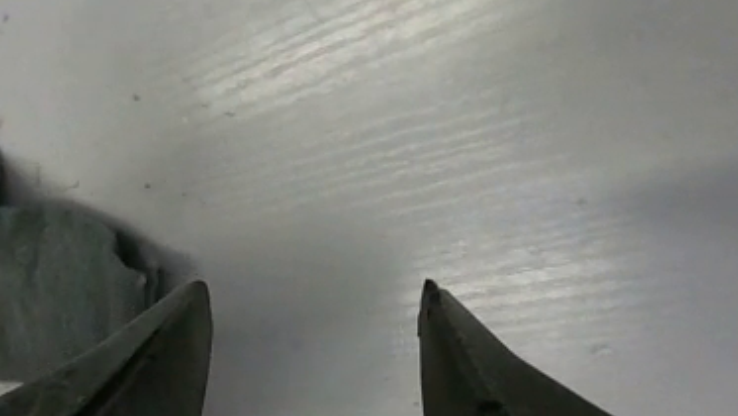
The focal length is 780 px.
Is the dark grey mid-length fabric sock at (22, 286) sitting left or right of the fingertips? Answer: Left
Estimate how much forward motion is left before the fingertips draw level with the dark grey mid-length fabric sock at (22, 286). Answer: 9.5 cm
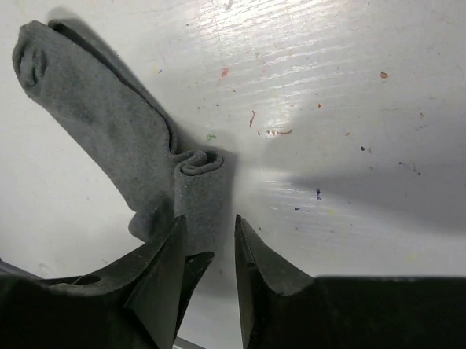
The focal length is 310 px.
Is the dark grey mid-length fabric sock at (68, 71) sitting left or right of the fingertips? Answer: Left
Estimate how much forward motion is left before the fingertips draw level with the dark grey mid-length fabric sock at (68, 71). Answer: 10.2 cm
